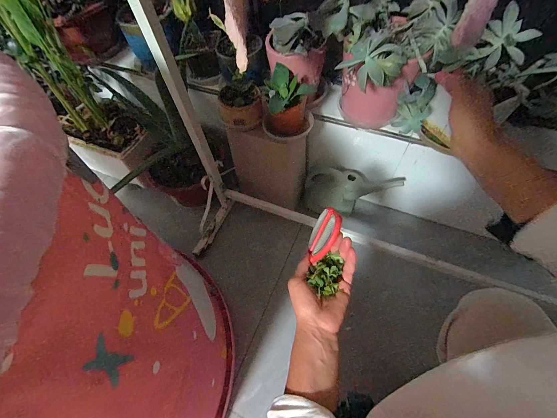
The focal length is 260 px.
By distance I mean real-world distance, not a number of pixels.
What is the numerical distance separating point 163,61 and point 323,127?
421 mm

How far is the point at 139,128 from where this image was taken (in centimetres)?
78.4

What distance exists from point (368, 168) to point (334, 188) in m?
0.115

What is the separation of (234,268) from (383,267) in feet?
1.445

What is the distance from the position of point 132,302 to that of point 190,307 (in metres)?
0.154

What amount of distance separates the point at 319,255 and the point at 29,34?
0.800 m

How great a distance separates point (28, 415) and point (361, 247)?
0.666 metres

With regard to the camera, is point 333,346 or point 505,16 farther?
point 505,16

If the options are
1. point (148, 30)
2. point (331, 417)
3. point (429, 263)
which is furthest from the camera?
point (429, 263)

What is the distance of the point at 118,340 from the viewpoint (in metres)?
0.303

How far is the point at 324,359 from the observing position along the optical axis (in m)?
0.327

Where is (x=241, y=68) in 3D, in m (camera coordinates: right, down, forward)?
(-0.049, -0.188, 0.345)

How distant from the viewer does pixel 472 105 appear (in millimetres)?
342

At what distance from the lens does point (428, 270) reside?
67.5 centimetres

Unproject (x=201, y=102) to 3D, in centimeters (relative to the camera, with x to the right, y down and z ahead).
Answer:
(-24.8, -34.5, 83.7)

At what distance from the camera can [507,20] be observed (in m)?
0.451

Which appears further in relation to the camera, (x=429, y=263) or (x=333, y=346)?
(x=429, y=263)

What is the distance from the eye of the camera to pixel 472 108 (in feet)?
1.123

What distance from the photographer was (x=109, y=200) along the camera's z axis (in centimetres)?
32.7

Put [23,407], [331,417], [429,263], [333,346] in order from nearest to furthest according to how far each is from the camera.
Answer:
[23,407], [331,417], [333,346], [429,263]

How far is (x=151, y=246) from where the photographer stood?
43.3 cm

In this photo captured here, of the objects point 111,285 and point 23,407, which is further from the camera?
point 111,285

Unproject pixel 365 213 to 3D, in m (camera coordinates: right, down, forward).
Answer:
(0.300, 0.016, 0.896)
